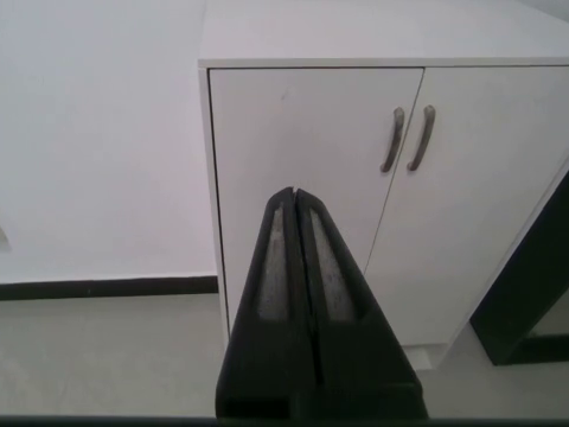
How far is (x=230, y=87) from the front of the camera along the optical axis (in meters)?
0.395

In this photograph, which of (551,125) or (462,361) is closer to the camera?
(551,125)

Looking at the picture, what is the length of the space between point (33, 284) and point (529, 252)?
1.131 meters

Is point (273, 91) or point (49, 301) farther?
point (49, 301)

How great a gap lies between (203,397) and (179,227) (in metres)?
0.381

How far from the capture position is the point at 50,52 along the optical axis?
605mm

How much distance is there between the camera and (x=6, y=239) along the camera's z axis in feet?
2.777

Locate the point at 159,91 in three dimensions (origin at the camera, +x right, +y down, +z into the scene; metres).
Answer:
(-0.218, -0.210, 0.663)

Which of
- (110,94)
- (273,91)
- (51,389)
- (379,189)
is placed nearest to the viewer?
(273,91)

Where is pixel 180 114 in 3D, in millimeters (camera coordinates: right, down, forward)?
(-189, -178, 693)

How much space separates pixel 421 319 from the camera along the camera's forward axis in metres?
0.762

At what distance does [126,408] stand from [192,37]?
0.755 meters

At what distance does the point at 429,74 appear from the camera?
42.7 cm

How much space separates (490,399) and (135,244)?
2.918ft

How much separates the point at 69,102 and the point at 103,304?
21.37 inches

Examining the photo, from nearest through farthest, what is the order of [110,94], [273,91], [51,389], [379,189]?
[273,91]
[379,189]
[110,94]
[51,389]

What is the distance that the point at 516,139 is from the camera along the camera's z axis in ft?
1.639

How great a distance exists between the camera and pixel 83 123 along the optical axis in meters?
0.688

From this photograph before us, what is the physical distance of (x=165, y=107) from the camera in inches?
26.85

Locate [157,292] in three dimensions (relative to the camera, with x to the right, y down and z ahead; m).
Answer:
(-0.337, 0.206, 1.001)

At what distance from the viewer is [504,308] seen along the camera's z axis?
0.877m

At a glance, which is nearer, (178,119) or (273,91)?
(273,91)

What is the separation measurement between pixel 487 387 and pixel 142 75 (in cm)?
99.3
